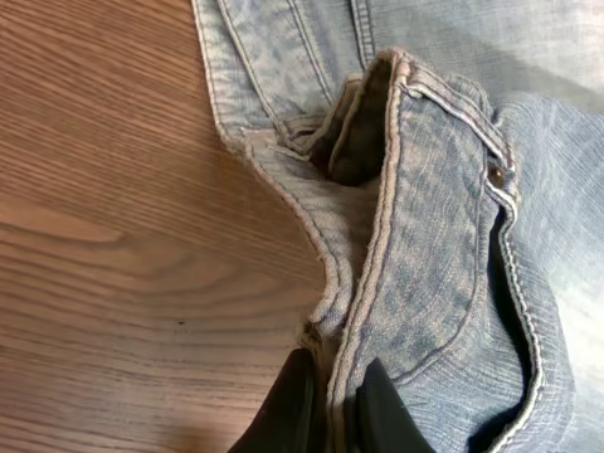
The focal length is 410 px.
- Find the distance between point [102, 23] and the camera. In mm, please.
- Roughly 240 mm
- Find the distance between point [239, 397] and the camera. In mm, please.
- Roughly 265 mm
- Find the distance between point [512, 37] and the camera. In mm, please.
- Roughly 280 mm
- Find the distance between point [160, 59] and the camera. In mm, please.
- Roughly 245 mm
- Find the distance between point [327, 98] and the camera. In mm, please.
- Roughly 257 mm
